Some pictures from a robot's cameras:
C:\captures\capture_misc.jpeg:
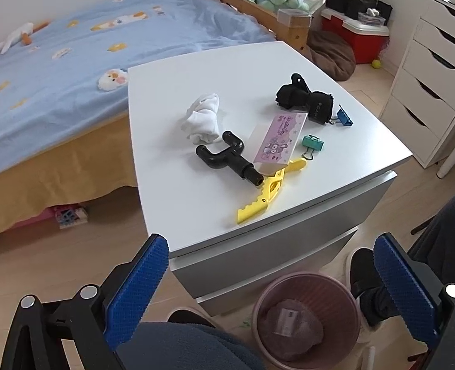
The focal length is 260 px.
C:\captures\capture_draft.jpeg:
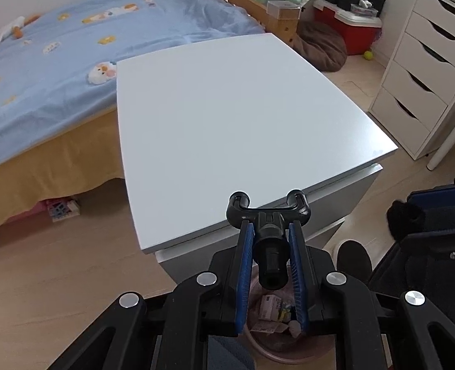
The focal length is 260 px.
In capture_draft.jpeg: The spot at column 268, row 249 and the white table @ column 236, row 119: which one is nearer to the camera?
The spot at column 268, row 249.
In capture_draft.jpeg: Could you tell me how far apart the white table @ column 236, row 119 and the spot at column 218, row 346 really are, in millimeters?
265 mm.
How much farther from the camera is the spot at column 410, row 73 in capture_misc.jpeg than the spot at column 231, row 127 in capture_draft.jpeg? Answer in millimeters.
459 mm.
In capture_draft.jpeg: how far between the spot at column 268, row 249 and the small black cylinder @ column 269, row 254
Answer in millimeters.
3 mm.
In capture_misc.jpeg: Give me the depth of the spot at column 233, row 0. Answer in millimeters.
770 mm.
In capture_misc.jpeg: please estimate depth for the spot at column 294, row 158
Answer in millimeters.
285 mm.
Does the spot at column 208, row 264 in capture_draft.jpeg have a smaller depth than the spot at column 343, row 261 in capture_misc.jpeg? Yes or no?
Yes.
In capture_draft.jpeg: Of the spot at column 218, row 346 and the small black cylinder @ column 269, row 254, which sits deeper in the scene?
The spot at column 218, row 346.
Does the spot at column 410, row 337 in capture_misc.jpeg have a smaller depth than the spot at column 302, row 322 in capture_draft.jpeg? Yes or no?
No.
